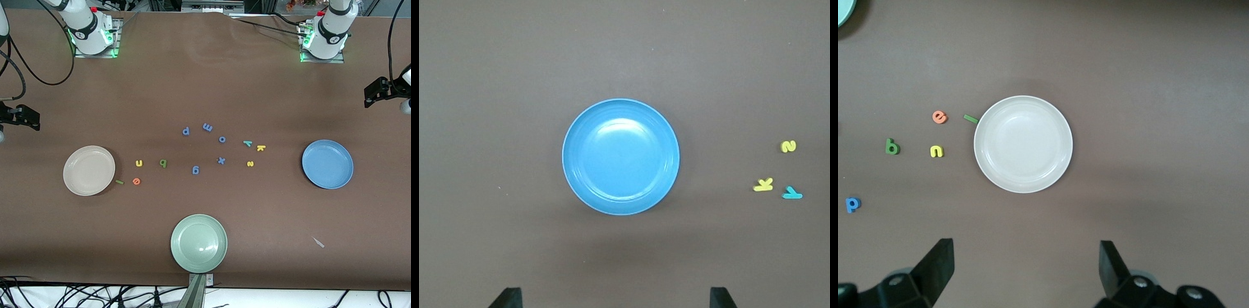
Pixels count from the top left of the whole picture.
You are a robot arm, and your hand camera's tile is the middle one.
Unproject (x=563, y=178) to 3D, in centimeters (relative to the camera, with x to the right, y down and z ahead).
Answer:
(-10.6, 4.4, 56.6)

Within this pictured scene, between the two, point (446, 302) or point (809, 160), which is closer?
point (809, 160)

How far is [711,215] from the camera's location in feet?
1.850

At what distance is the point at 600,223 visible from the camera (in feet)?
1.870

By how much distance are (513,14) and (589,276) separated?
0.473m

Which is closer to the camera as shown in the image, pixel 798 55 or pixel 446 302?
pixel 798 55

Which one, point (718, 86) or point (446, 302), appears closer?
point (718, 86)

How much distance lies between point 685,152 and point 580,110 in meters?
0.197

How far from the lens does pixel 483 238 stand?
0.578 m

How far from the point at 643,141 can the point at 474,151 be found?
0.967ft

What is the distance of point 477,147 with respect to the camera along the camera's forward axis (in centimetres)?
56.5

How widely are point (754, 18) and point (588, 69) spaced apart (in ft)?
0.952

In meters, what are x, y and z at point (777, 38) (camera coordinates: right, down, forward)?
(0.259, -0.194, 0.538)

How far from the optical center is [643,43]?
54.5 cm

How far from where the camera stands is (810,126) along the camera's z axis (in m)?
0.548

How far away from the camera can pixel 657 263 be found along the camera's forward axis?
22.56 inches

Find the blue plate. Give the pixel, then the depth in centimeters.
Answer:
(621, 156), 55.3 centimeters

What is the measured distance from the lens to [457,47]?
553 millimetres
